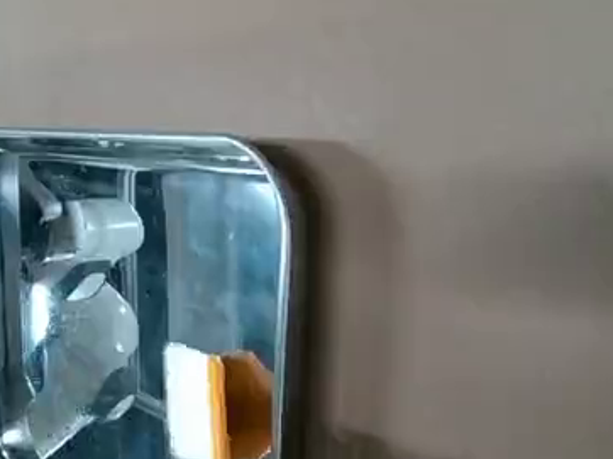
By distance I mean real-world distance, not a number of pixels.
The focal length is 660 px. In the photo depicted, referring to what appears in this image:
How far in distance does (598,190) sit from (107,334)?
21.4 cm

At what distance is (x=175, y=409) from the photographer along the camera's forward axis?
0.787ft

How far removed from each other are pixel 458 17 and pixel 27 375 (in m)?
0.29

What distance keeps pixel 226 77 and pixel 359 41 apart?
0.186ft

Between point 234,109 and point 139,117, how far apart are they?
0.185 ft

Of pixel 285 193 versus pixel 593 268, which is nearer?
pixel 593 268

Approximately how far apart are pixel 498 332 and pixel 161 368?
147mm

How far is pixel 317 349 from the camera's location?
0.664 ft

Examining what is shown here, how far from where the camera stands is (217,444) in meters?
0.16

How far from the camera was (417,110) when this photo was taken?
0.18 meters

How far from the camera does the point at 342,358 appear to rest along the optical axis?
196 mm

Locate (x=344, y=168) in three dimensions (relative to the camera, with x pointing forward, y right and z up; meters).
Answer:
(0.193, 0.011, 0.017)

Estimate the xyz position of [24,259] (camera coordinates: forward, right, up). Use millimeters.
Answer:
(335, -148, -16)

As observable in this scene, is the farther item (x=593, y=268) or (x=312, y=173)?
(x=312, y=173)

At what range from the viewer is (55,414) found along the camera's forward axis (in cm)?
32.9

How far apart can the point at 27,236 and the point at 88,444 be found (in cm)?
11.0

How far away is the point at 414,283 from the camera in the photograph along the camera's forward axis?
179 mm

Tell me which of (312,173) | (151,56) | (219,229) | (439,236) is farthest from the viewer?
(151,56)

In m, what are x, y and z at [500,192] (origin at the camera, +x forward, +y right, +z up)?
(0.161, 0.046, 0.009)

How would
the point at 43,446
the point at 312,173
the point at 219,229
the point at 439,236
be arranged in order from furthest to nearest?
the point at 43,446 > the point at 219,229 > the point at 312,173 > the point at 439,236

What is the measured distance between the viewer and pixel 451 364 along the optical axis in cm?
17.2

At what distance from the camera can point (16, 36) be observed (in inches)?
12.89

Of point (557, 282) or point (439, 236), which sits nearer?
point (557, 282)
